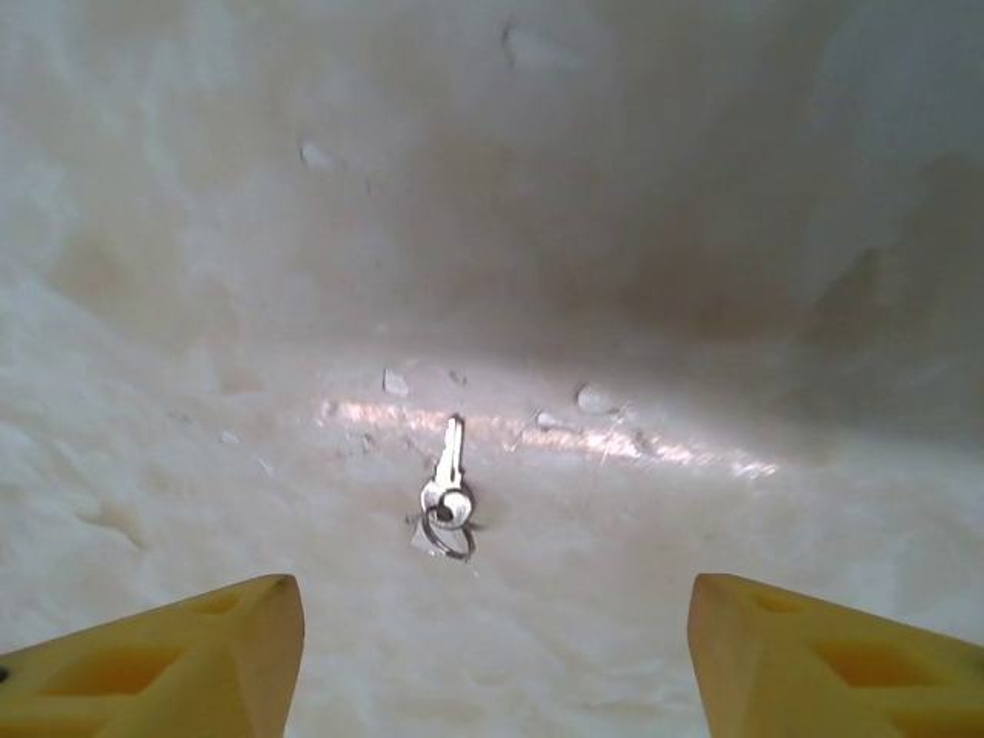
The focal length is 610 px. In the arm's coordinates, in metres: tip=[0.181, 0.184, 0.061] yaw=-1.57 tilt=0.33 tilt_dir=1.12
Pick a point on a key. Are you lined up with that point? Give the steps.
Key: at (445, 482)
Spot straight below the gripper: (560, 462)
Error right in the picture ≈ -0.028 m
Error up in the picture ≈ -0.009 m
Picture right, in the arm's axes = (cos(yaw), sin(yaw)) = (cos(-1.57), sin(-1.57)) = (0.001, -1.000)
Picture up, in the arm's axes = (-sin(yaw), cos(yaw)) = (1.000, 0.001)
Move = error right · picture right + error up · picture up = -0.028 · (0.001, -1.000) + (-0.009) · (1.000, 0.001) = (-0.009, 0.028) m
Goal = tip + move = (0.181, 0.184) + (-0.009, 0.028) = (0.172, 0.212) m
Distance to move = √((-0.009)² + 0.028²) = 0.029 m
Lined up (within 0.02 m)? 0.029 ≥ 0.02, so no
